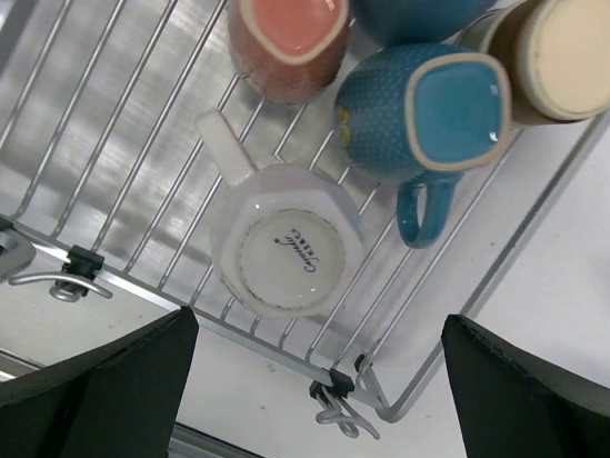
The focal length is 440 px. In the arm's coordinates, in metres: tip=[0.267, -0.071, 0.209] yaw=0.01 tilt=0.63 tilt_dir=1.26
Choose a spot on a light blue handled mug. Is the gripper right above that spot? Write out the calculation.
Light blue handled mug: pixel (422, 110)
Where the gripper would land: (300, 279)
Error right in the picture ~ 0.057 m
Error up in the picture ~ 0.072 m
Picture right, in the arm's axes = (cos(yaw), sin(yaw)) = (cos(0.01), sin(0.01)) = (1.000, 0.010)
Picture up, in the arm's axes = (-sin(yaw), cos(yaw)) = (-0.010, 1.000)
Move = error right * picture right + error up * picture up = 0.057 * (1.000, 0.010) + 0.072 * (-0.010, 1.000) = (0.056, 0.073) m
New position = tip + move = (0.267, -0.071) + (0.056, 0.073) = (0.323, 0.002) m
Distance to move = sqrt(0.056**2 + 0.073**2) = 0.092 m
Lined up (within 0.02 m)? 0.092 >= 0.02, so no
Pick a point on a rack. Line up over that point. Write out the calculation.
Rack: pixel (97, 163)
Where the gripper would land: (300, 279)
Error right in the picture ~ -0.124 m
Error up in the picture ~ 0.043 m
Picture right, in the arm's axes = (cos(yaw), sin(yaw)) = (cos(0.01), sin(0.01)) = (1.000, 0.010)
Picture up, in the arm's axes = (-sin(yaw), cos(yaw)) = (-0.010, 1.000)
Move = error right * picture right + error up * picture up = -0.124 * (1.000, 0.010) + 0.043 * (-0.010, 1.000) = (-0.124, 0.042) m
New position = tip + move = (0.267, -0.071) + (-0.124, 0.042) = (0.143, -0.029) m
Distance to move = sqrt((-0.124)**2 + 0.042**2) = 0.131 m
Lined up before the move (within 0.02 m)? 0.131 >= 0.02, so no
